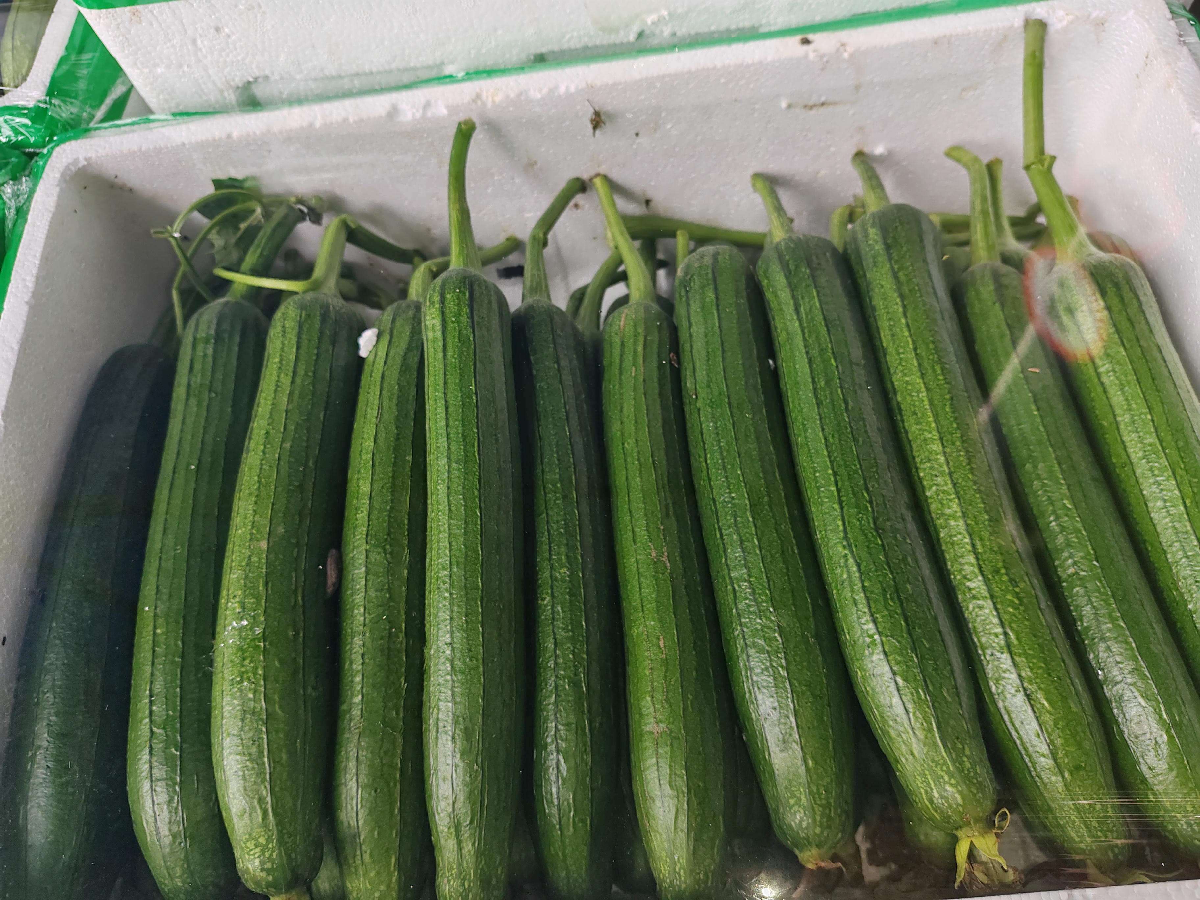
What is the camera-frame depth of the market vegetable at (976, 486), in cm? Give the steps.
Opposite edges: (857, 153), (1094, 874)
Actual size across the line of sight ≈ 36.8 cm
Size in pixels = sqrt((1094 - 857)^2 + (874 - 153)^2) = 759 px
Focal length ≈ 940 px
Distance from the camera = focal length * actual size / size in pixels = 940 * 36.8 / 759 = 45.6 cm
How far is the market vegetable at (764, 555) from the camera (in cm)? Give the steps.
Opposite edges: (691, 255), (829, 863)
Actual size across the line of sight ≈ 30.3 cm
Size in pixels = sqrt((829 - 691)^2 + (863 - 255)^2) = 623 px
Distance from the camera = focal length * actual size / size in pixels = 940 * 30.3 / 623 = 45.7 cm
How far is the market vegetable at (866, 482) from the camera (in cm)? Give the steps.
Opposite edges: (759, 173), (965, 867)
Actual size across the line of sight ≈ 35.3 cm
Size in pixels = sqrt((965 - 759)^2 + (867 - 173)^2) = 724 px
Distance from the camera = focal length * actual size / size in pixels = 940 * 35.3 / 724 = 45.8 cm
